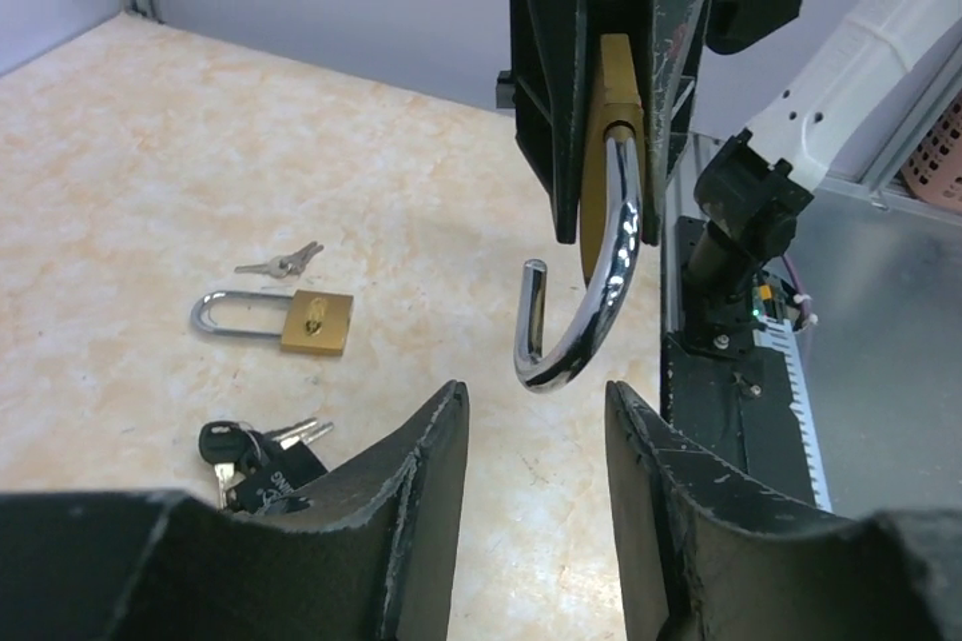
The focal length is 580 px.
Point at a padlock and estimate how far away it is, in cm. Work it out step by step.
Pixel: (315, 327)
Edge pixels: (193, 308), (350, 326)
Size in the image = sqrt((350 - 193)^2 + (326 - 308)^2) = 158 px
Physical size ≈ 11.9 cm
Depth = focal length * physical size / size in the image = 580 * 11.9 / 158 = 43.7 cm
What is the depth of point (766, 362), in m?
0.524
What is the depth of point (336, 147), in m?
0.619
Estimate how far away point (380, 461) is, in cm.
9.2
